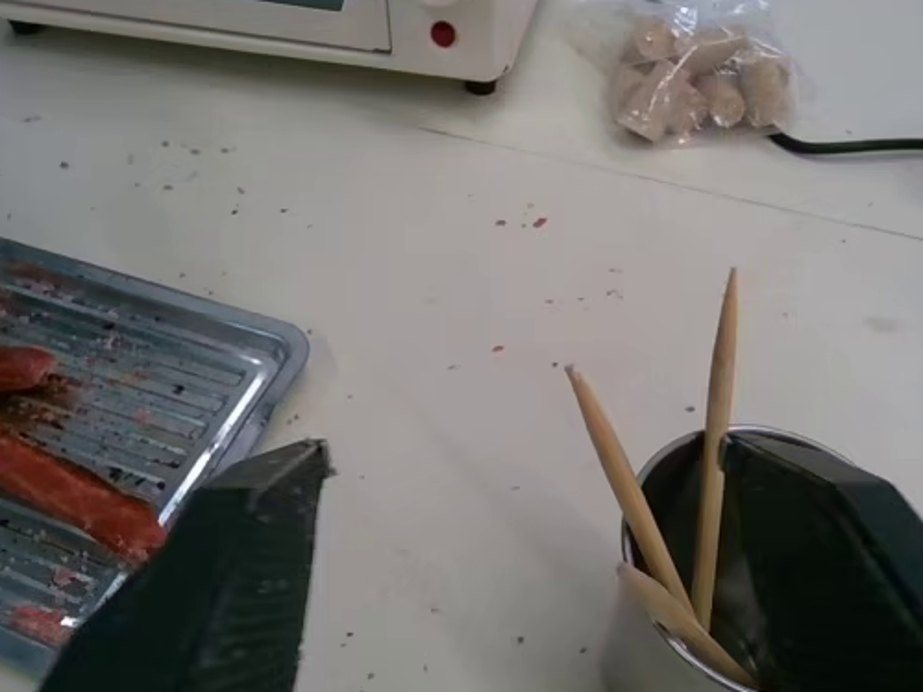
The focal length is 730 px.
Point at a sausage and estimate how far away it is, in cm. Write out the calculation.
Location: (50, 483)
Edge pixels: (37, 508), (63, 461)
Size in the image = √((63 - 37)² + (508 - 461)²) = 54 px
Actual size ≈ 1.7 cm
Distance = focal length × actual size / size in the image = 730 × 1.7 / 54 = 23.0 cm
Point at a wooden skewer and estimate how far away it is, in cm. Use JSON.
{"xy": [618, 470], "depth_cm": 15.1}
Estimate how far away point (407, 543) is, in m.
0.263
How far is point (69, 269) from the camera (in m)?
0.308
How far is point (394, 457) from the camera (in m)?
0.284
